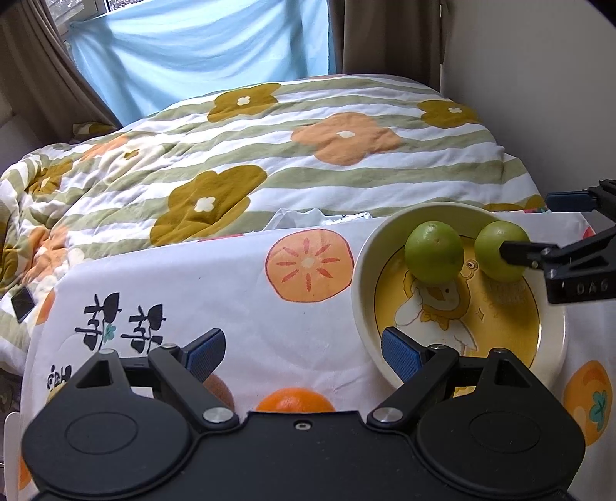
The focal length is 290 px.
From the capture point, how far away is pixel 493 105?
787mm

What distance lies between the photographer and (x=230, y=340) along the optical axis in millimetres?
235

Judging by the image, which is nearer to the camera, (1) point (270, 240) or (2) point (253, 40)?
(1) point (270, 240)

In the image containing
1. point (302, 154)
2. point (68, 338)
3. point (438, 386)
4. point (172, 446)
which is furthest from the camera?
point (302, 154)

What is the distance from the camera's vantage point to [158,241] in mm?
593

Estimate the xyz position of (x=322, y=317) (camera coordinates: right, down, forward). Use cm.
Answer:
(1.6, 4.1, 23.9)

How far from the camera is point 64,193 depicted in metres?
0.743

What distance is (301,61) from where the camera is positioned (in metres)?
1.186

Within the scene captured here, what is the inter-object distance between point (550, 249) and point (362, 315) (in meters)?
0.140

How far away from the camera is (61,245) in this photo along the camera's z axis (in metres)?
0.649

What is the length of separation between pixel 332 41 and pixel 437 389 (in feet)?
4.834

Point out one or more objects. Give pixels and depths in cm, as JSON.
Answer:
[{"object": "orange", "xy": [294, 401], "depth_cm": 16.4}, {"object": "plate", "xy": [364, 270], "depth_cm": 22.3}, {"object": "flowered quilt", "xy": [308, 154], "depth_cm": 68.4}]

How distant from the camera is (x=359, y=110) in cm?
81.2

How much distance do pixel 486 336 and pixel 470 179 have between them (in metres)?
0.526

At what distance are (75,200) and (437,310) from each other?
3.560ft

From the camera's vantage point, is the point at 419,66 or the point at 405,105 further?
the point at 419,66

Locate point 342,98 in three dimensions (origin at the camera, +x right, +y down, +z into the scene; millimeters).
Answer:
(130, -575, 855)

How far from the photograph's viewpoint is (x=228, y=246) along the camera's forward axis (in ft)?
0.970
